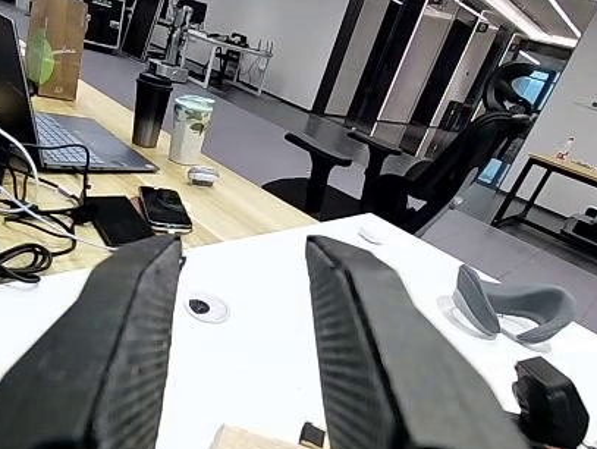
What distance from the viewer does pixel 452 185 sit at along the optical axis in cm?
145.1

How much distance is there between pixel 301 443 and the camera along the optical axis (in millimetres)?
409

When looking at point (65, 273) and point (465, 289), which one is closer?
point (65, 273)

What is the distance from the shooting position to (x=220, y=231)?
78.5cm

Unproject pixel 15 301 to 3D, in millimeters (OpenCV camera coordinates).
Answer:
(-298, 81, 437)

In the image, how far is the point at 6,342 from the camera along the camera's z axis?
0.39 metres

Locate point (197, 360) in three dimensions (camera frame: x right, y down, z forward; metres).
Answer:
(-0.108, 0.144, 0.460)

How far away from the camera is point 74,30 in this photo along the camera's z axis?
121.1 centimetres

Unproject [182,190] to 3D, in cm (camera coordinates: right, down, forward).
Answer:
(-24.2, -7.3, 90.4)

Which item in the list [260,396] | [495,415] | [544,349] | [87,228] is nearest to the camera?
[495,415]

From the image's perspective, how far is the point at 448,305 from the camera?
788 mm

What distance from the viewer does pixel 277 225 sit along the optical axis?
899mm

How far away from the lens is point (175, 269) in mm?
89

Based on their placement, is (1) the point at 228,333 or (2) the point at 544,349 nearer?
(1) the point at 228,333

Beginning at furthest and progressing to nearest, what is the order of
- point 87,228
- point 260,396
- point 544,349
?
point 544,349 → point 87,228 → point 260,396

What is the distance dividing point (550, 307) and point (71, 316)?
0.81 metres

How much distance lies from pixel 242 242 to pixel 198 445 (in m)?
0.41

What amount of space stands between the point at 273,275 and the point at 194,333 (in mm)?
212

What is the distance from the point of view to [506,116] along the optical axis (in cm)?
132.1

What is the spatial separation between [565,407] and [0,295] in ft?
1.64

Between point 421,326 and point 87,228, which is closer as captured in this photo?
point 421,326

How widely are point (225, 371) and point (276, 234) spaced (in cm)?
40.4

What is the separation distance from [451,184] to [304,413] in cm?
115.2
